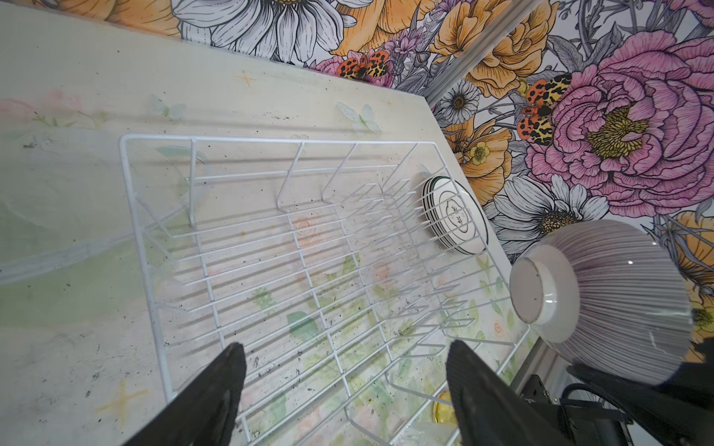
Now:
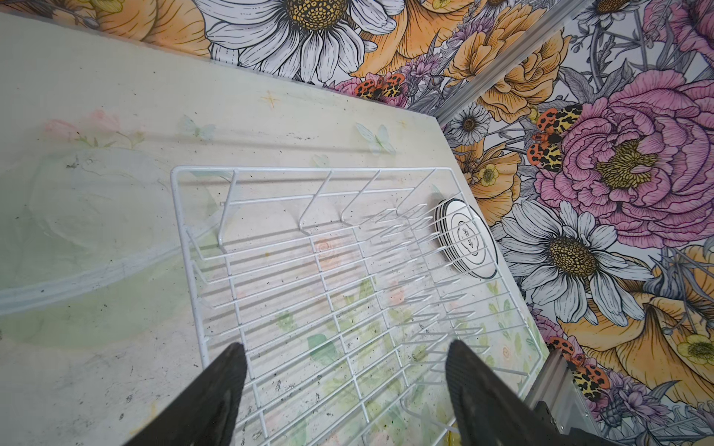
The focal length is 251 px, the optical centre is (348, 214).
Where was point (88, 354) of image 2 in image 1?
[51, 333]
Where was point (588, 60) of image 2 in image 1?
[577, 27]
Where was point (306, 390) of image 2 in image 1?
[286, 367]
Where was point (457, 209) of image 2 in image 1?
[442, 184]
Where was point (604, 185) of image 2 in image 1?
[595, 156]
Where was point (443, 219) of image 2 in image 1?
[429, 195]
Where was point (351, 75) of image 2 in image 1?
[332, 53]
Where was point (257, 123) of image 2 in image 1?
[231, 103]
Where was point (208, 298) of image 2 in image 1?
[180, 277]
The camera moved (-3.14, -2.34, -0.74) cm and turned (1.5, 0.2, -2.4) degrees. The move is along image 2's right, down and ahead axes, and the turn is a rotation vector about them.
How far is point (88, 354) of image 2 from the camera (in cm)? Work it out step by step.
Same point in image 1: (51, 333)
Lens distortion: small, but non-square pixels can throw off triangulation
Depth ≈ 21.3 cm
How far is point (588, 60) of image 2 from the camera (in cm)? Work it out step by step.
Same point in image 1: (577, 27)
Lens distortion: small, but non-square pixels can throw off triangulation
Depth ≈ 58.8 cm
